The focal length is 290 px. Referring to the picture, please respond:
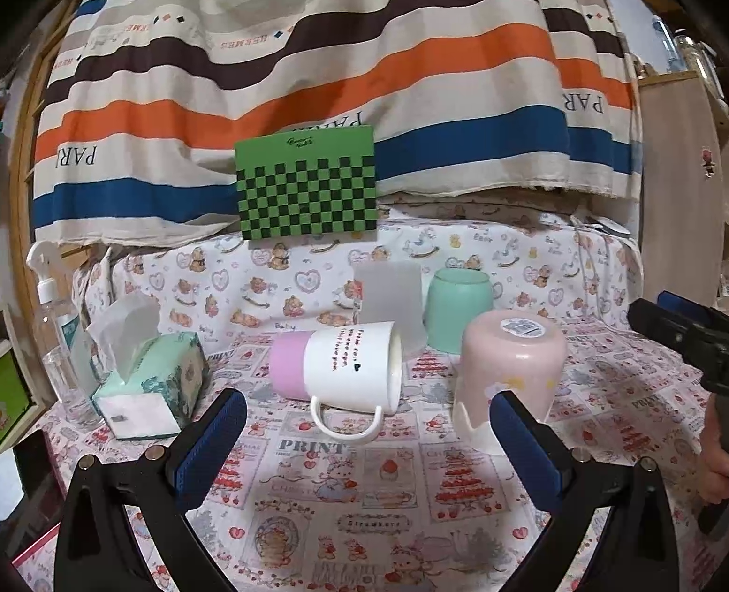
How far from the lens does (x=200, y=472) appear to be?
6.3cm

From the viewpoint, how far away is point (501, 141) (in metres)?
0.332

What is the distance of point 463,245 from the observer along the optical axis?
37.6 cm

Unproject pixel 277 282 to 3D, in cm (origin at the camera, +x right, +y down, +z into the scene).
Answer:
(-12.1, -1.9, 38.7)

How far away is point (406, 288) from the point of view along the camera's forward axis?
0.342 meters

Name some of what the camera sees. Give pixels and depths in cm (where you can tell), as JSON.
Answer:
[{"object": "pink cup", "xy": [511, 370], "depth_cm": 16.4}, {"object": "tissue box", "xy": [152, 384], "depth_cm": 19.1}, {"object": "spray bottle", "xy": [53, 332]}, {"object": "green checkered box", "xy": [307, 182], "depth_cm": 32.5}, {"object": "frosted cup", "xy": [391, 299], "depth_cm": 33.4}, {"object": "green cup", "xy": [459, 309], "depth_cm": 32.4}]

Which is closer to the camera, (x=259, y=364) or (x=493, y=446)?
(x=493, y=446)

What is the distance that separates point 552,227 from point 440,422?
0.363 metres

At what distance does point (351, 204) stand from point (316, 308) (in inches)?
5.89

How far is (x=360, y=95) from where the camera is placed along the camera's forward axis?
381mm

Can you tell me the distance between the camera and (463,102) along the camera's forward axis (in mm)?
326

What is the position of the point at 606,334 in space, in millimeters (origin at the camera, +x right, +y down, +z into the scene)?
(393, 58, 342)

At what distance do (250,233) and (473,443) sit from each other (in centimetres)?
34.0

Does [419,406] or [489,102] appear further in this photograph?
[489,102]

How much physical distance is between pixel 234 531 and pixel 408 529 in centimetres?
11.0

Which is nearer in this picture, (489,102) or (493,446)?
(493,446)

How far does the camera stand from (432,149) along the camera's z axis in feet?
1.216

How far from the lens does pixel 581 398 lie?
0.222 metres
